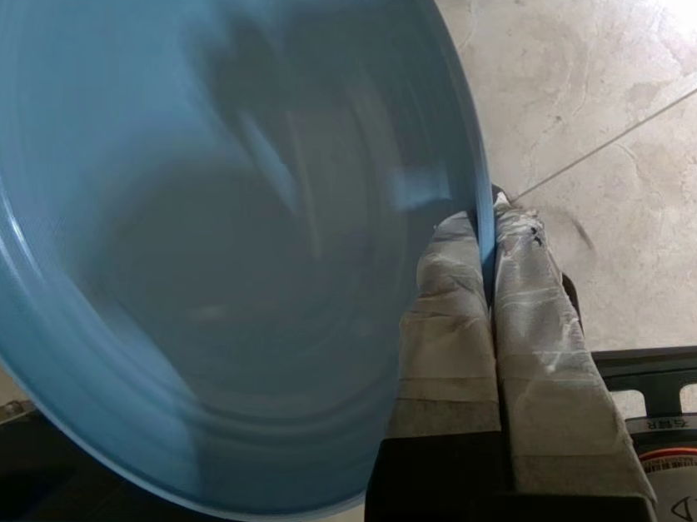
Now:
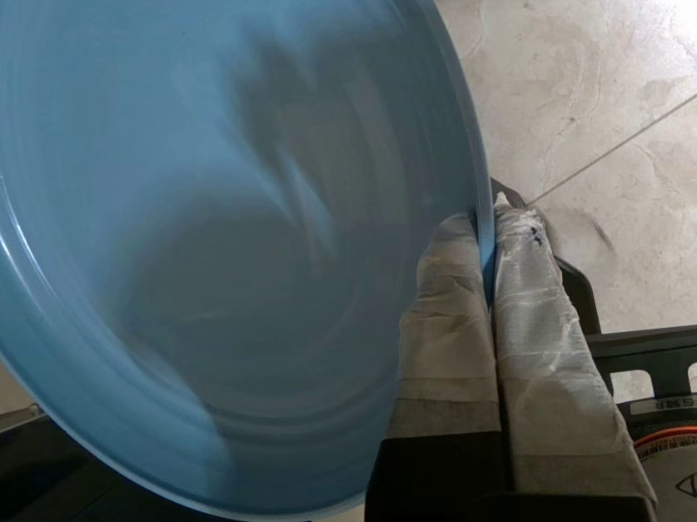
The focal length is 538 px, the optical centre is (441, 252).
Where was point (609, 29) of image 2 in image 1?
[599, 30]
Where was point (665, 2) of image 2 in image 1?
[655, 6]
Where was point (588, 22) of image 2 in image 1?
[578, 22]
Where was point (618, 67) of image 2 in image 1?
[605, 68]
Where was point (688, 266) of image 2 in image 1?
[664, 266]
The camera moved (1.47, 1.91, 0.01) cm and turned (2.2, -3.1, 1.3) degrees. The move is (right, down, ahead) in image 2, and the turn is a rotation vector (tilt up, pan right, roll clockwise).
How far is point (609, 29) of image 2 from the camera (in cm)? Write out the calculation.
Match in image 1: (599, 30)
Lens distortion: small
With the camera's turn undone = (599, 30) rotated by (-2.2, 3.1, -1.3) degrees = (624, 46)
Parallax in y = 46 − 29 = 17 px
Pixels from centre = 46 − 252 = -206 px
Depth = (focal length × move down − pixels from centre × move ahead) ÷ parallax = (538 × 1.91 − (-206) × 0.01) ÷ 17 = (1027.58 − (-2.06)) ÷ 17 = 1029.64 ÷ 17 = 60.6 cm
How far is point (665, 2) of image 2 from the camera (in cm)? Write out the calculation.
Match in image 1: (655, 6)
Lens distortion: small
With the camera's turn undone = (655, 6) rotated by (-2.2, 3.1, -1.3) degrees = (680, 20)
Parallax in y = 20 − 2 = 18 px
Pixels from centre = 20 − 252 = -232 px
Depth = (focal length × move down − pixels from centre × move ahead) ÷ parallax = (538 × 1.91 − (-232) × 0.01) ÷ 18 = (1027.58 − (-2.32)) ÷ 18 = 1029.9 ÷ 18 = 57.2 cm
